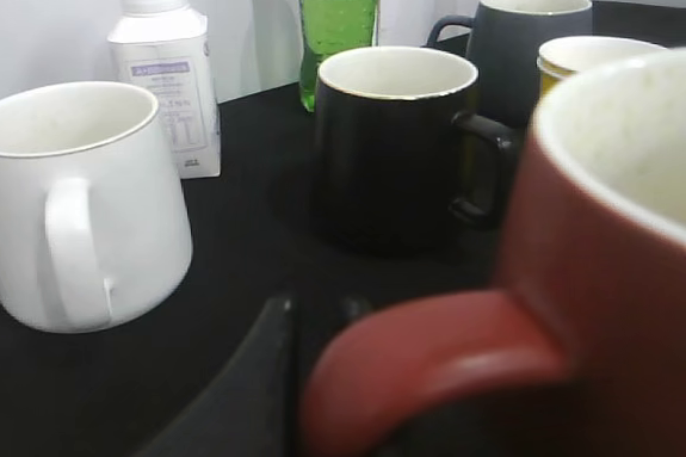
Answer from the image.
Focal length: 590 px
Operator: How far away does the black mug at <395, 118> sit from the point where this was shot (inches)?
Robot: 10.7
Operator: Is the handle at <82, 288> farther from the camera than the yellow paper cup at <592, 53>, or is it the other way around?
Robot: yellow paper cup
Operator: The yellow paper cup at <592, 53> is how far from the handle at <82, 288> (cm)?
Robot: 30.6
